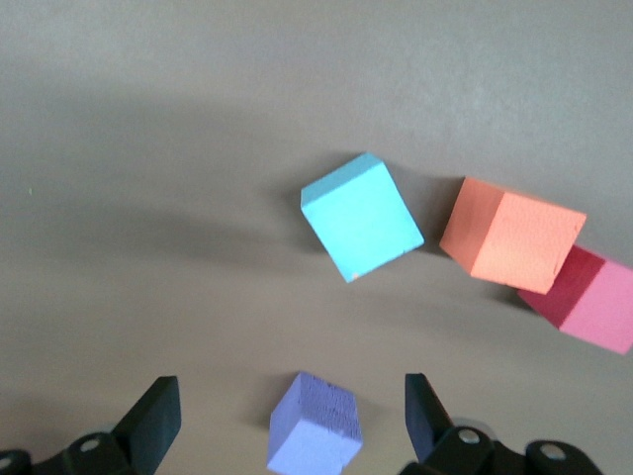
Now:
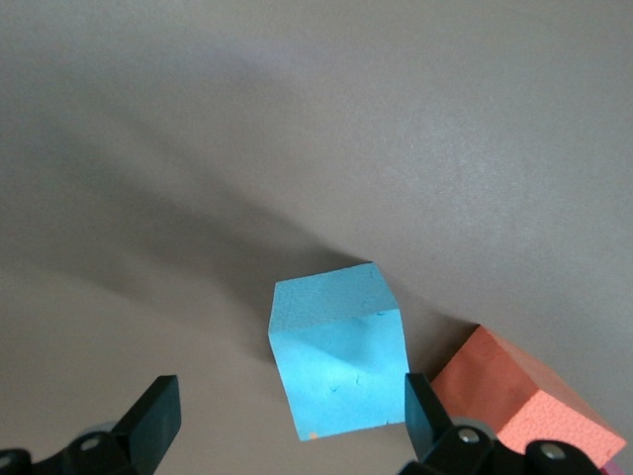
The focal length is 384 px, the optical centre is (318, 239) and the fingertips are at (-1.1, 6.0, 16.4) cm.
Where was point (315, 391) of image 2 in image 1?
[345, 240]
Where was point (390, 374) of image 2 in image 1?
[394, 212]
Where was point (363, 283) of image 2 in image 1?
[360, 163]
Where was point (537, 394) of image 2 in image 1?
[504, 196]
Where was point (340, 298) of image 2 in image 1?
[345, 174]
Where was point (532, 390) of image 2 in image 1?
[501, 196]
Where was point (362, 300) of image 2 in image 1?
[360, 168]
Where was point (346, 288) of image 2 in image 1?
[349, 169]
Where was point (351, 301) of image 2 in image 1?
[353, 172]
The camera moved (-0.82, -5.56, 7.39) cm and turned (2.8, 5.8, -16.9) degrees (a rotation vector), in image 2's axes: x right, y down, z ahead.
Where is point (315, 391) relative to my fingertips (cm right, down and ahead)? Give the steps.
Match in image 1: (345, 240)
Lens distortion: small
With the camera's turn undone = (345, 240) rotated by (-2.8, -5.8, 16.9) degrees = (302, 261)
Disparity in y = 261 - 391 = -130 px
Pixels from centre = 261 - 239 = 22 px
Depth = (focal length · move down - pixels from centre · move ahead) / disparity = (384 · (-5.56) - 22 · 7.39) / (-130) = (-2135.04 - 162.58) / (-130) = -2297.62 / (-130) = 17.7 cm
Right of the camera = (x - centre x) · depth / focal length = (315 - 318) · 17.7 / 384 = -0.1 cm
Down from the camera = (y - centre y) · depth / focal length = (391 - 239) · 17.7 / 384 = 7.0 cm
Offset = (right, down, depth) - fingertips = (-0.1, 7.0, 17.7) - (-1.1, 6.0, 16.4) = (1.0, 1.0, 1.3) cm
If I closed now, would that point be between the fingertips? maybe
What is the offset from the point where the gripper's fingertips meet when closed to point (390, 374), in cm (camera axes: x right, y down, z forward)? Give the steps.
Match in image 1: (394, 212)
Lens distortion: small
With the camera's turn undone = (394, 212) rotated by (-2.8, -5.8, 16.9) degrees = (356, 248)
Disparity in y = 248 - 374 = -126 px
Pixels from centre = 248 - 239 = 9 px
Depth = (focal length · move down - pixels from centre · move ahead) / disparity = (384 · (-5.56) - 9 · 7.39) / (-126) = (-2135.04 - 66.51) / (-126) = -2201.55 / (-126) = 17.5 cm
Right of the camera = (x - centre x) · depth / focal length = (390 - 318) · 17.5 / 384 = 3.3 cm
Down from the camera = (y - centre y) · depth / focal length = (374 - 239) · 17.5 / 384 = 6.2 cm
Offset = (right, down, depth) - fingertips = (3.3, 6.2, 17.5) - (-1.1, 6.0, 16.4) = (4.4, 0.2, 1.1) cm
If I closed now, would that point be between the fingertips? maybe
